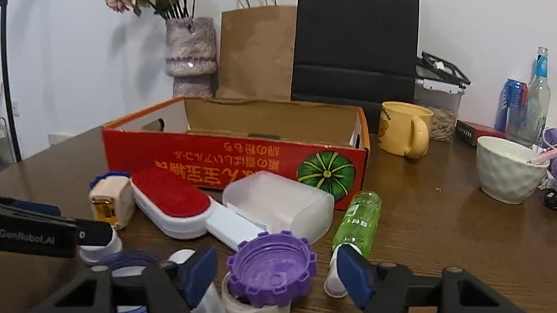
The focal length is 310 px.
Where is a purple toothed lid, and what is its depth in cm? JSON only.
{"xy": [273, 268], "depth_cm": 17.9}
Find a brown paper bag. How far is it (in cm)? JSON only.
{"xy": [257, 37], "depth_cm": 65.9}
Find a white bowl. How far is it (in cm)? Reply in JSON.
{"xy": [508, 178], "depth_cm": 31.4}
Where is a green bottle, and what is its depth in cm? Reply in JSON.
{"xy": [358, 226], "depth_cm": 24.2}
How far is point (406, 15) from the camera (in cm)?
50.0
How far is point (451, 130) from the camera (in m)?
0.569
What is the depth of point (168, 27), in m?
0.653
